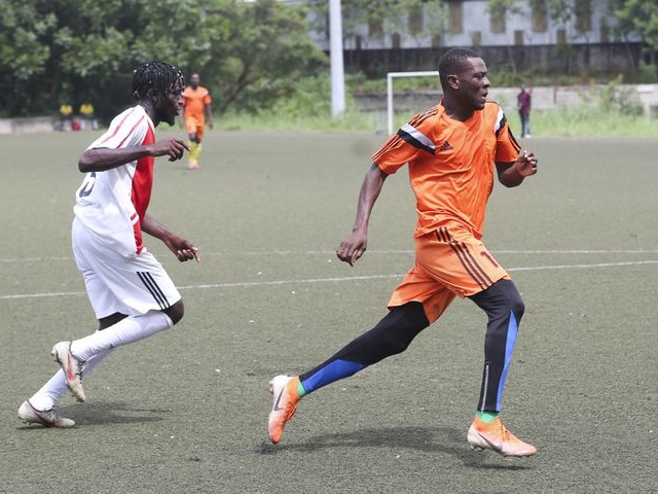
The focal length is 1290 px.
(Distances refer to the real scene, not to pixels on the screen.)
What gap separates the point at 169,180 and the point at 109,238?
17.5m

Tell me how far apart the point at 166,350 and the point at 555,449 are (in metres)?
3.34

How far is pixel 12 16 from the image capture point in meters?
46.9

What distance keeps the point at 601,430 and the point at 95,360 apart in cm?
254

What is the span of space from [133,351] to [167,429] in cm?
215

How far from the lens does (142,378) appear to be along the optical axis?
25.0 feet

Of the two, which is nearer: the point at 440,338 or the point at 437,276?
the point at 437,276

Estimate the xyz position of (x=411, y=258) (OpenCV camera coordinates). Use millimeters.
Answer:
(820, 117, 12775)

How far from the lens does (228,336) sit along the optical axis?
889 cm

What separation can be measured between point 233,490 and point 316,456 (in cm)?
63

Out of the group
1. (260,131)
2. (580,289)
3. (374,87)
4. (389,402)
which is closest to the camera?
(389,402)

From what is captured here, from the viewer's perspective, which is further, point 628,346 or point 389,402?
point 628,346

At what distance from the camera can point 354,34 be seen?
207ft

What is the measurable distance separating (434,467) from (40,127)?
44341 millimetres

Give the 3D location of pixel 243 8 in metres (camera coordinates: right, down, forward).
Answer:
(-3.81, -10.57, 57.18)

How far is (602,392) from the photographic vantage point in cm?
696

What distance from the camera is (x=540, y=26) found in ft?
201

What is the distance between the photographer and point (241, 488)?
5336 millimetres

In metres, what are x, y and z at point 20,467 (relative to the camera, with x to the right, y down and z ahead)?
(-1.38, 0.98, 5.73)

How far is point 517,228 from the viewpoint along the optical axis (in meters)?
15.2

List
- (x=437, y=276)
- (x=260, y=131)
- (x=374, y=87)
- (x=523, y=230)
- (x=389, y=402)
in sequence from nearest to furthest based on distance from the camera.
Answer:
(x=437, y=276) → (x=389, y=402) → (x=523, y=230) → (x=260, y=131) → (x=374, y=87)

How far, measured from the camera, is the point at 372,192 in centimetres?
590

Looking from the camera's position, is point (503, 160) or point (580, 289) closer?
point (503, 160)
